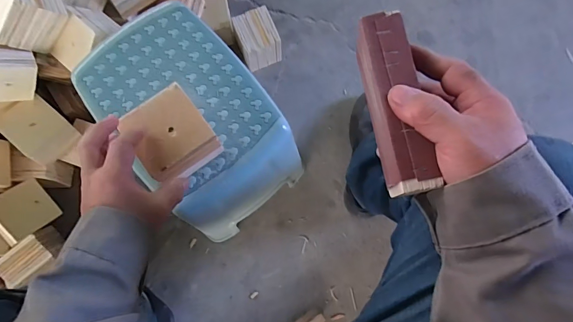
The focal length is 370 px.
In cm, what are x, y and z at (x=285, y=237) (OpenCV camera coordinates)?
(-0.2, 16.6, 79.9)

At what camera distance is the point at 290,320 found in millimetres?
766

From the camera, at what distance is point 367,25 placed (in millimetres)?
301

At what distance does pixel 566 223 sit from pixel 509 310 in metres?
0.070

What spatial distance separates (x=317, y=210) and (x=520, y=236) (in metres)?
0.575

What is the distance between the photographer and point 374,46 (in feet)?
0.978

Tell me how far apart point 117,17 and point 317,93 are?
0.448m

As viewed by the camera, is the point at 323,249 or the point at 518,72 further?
the point at 518,72

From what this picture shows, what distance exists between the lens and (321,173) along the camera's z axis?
2.700 feet

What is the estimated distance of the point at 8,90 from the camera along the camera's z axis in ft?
2.132

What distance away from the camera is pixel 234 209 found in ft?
2.123

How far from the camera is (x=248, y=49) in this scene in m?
0.796

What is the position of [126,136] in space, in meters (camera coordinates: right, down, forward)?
(-0.176, -0.027, 0.403)

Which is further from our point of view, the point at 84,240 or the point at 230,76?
the point at 230,76

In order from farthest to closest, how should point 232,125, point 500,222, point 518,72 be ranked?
point 518,72
point 232,125
point 500,222

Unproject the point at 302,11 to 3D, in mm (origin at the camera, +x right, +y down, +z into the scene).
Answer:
(40, -370, 908)

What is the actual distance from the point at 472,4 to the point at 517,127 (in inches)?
31.65

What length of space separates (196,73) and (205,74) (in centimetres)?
1.3

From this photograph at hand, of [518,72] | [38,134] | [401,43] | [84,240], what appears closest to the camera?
[401,43]

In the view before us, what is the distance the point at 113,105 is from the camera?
548mm

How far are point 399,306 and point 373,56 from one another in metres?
0.240

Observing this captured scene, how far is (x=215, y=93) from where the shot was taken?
21.62 inches
